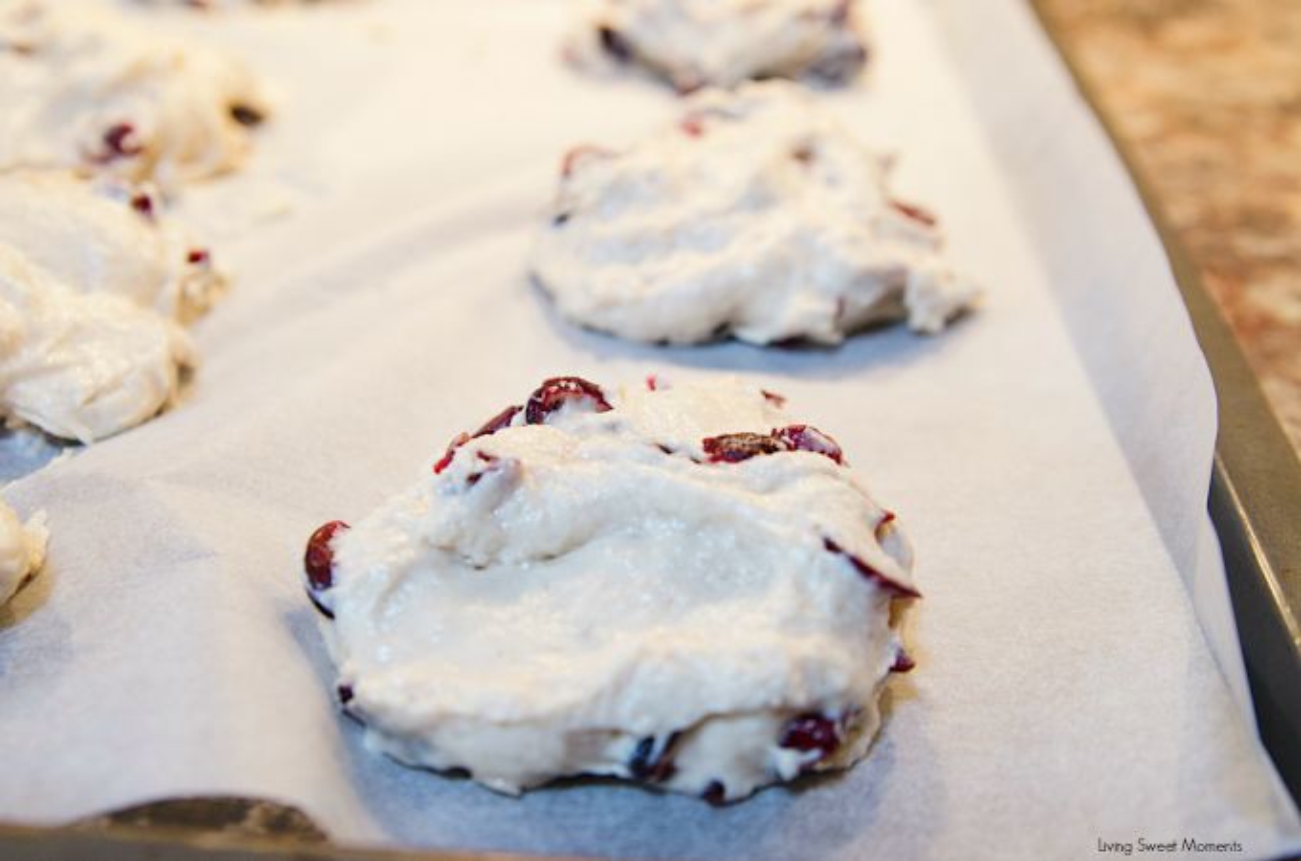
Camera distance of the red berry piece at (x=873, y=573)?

The estimated depth of the red berry piece at (x=873, y=573) from the camera is 24.2 centimeters.

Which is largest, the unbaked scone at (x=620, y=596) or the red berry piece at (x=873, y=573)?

Comparing the unbaked scone at (x=620, y=596) with the red berry piece at (x=873, y=573) by longest dimension, the larger is the unbaked scone.

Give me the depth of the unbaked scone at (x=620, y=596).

The camera is separated from the unbaked scone at (x=620, y=596) by 24.3 centimeters.

